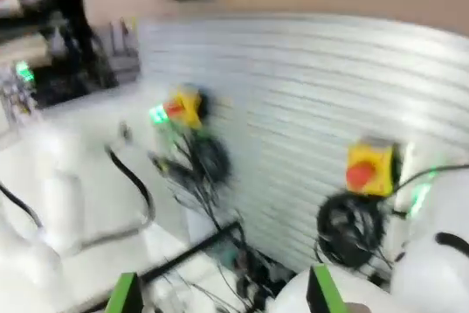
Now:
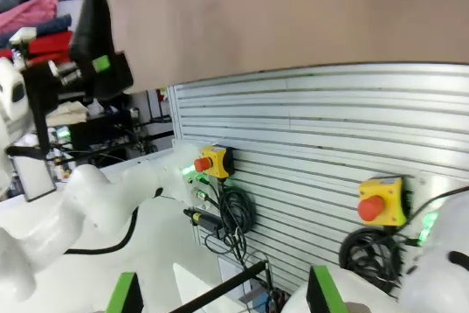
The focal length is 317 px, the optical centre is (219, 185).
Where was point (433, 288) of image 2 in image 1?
[434, 275]
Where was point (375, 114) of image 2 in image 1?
[372, 75]
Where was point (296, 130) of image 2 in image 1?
[281, 81]
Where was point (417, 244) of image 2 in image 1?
[405, 218]
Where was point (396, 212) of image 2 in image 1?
[385, 181]
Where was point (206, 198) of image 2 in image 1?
[176, 147]
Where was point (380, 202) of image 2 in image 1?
[369, 170]
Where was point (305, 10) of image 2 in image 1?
out of view
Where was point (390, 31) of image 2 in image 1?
out of view
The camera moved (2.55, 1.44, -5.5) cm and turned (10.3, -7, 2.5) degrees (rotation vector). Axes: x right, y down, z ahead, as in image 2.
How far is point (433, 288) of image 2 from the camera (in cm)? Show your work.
In image 1: (434, 275)
Lens distortion: too large to triangulate
Depth: about 26.2 cm
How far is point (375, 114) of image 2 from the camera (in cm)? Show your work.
In image 1: (372, 75)
Lens distortion: too large to triangulate
Depth: about 51.7 cm
